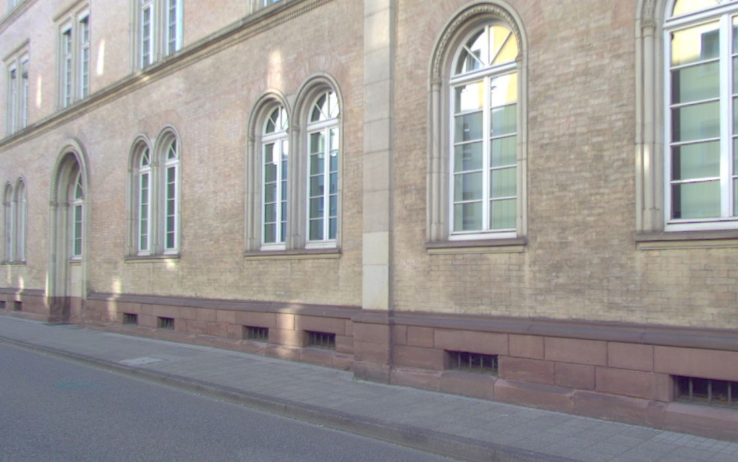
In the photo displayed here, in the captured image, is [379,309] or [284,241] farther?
[284,241]

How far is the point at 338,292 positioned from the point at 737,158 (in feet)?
19.8

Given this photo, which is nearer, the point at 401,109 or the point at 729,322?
the point at 729,322

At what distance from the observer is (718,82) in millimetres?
6409

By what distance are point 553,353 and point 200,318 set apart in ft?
27.2

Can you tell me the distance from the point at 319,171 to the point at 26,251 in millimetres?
14819

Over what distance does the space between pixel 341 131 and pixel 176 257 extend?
18.4 feet

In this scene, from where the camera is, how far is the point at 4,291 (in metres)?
23.8

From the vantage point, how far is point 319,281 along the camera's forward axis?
10550mm

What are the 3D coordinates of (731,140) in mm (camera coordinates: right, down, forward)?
(3346, -813, 5861)

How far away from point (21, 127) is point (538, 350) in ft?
72.1

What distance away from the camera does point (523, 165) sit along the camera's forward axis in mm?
7326

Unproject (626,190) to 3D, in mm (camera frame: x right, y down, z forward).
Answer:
(2553, -386, 6374)

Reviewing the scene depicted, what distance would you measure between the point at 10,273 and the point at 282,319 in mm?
16142

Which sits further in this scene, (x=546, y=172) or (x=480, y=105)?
(x=480, y=105)

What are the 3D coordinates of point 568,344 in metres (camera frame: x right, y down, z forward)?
(2.07, 1.15, 6.67)

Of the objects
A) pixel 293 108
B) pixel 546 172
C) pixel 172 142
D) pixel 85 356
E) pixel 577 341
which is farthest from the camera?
pixel 172 142

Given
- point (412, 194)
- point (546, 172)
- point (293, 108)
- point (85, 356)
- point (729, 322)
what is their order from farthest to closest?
point (85, 356) > point (293, 108) > point (412, 194) > point (546, 172) > point (729, 322)

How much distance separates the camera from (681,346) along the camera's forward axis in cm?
582

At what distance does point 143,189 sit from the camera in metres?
16.5

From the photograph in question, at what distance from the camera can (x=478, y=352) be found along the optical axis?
7623 millimetres

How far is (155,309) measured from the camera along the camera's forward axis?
1476 cm

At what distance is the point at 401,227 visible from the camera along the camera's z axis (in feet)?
28.7
